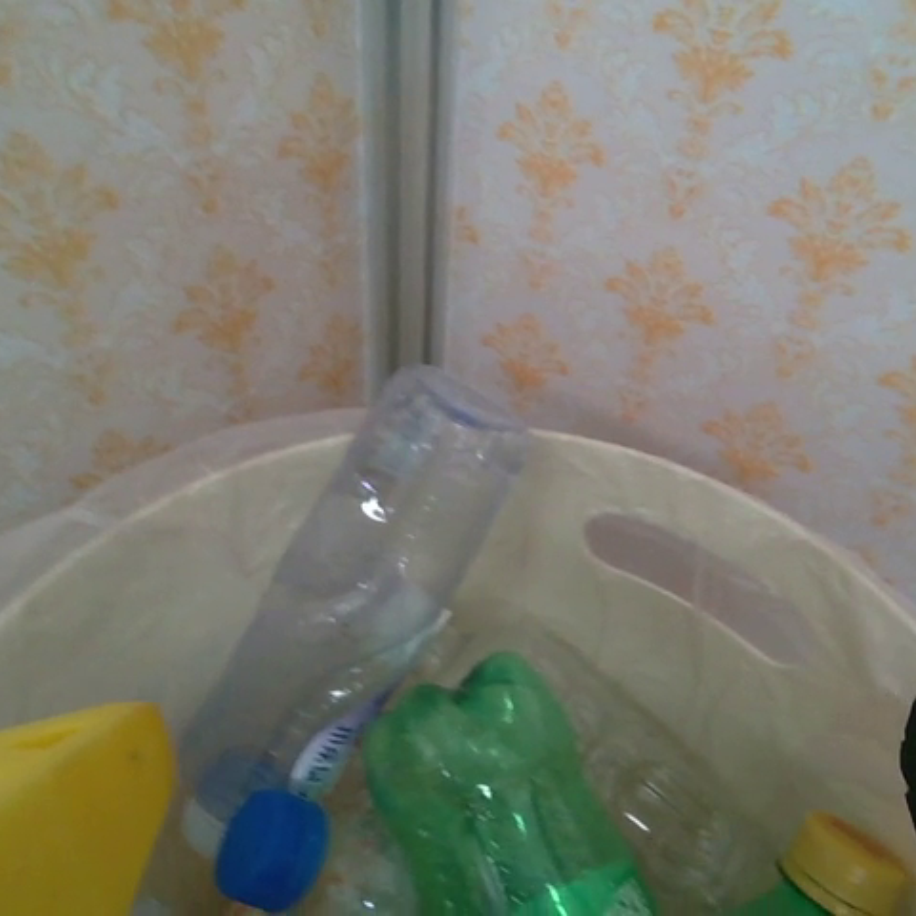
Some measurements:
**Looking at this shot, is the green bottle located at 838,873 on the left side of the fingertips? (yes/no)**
no

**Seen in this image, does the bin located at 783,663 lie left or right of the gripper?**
right

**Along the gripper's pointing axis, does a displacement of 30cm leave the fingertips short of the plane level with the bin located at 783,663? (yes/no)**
no

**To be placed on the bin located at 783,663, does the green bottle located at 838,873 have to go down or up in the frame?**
up

